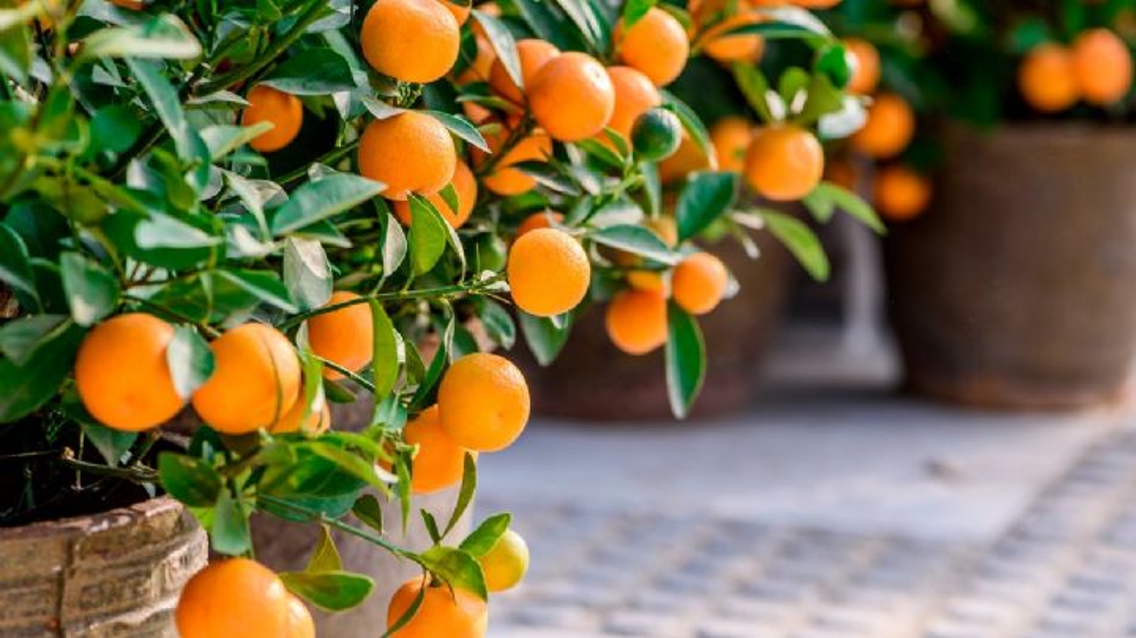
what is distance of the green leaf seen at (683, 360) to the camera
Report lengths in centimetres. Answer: About 136 centimetres from the camera.
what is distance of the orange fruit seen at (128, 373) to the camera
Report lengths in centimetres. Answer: About 108 centimetres from the camera.
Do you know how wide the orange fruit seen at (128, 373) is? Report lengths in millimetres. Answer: 45 millimetres, roughly.
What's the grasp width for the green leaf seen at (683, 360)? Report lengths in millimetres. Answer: Best guess: 18 millimetres.
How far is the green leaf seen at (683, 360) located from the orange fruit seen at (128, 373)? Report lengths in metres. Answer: My estimate is 0.36 metres.
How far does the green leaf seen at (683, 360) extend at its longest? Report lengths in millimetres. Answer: Roughly 54 millimetres.
